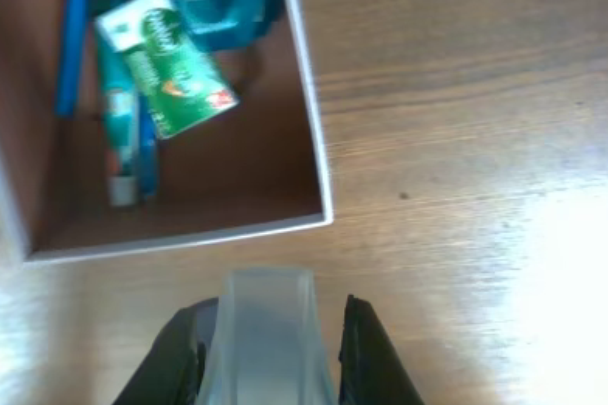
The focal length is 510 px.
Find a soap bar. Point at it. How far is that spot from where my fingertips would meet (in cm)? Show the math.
Where the fingertips would meet: pixel (241, 335), depth: about 9.5 cm
Soap bar: pixel (179, 81), depth: about 31.7 cm
Forward = object depth - fingertip depth = 31.7 - 9.5 = 22.2 cm
Right of the fingertips: about -3.9 cm
Down from the fingertips: about -7.8 cm
Total distance = sqrt(forward^2 + right^2 + down^2) = sqrt(22.2^2 + (-3.9)^2 + (-7.8)^2) = 23.9 cm
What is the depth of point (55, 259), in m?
0.301
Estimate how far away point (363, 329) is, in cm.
8.1
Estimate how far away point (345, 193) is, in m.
0.358
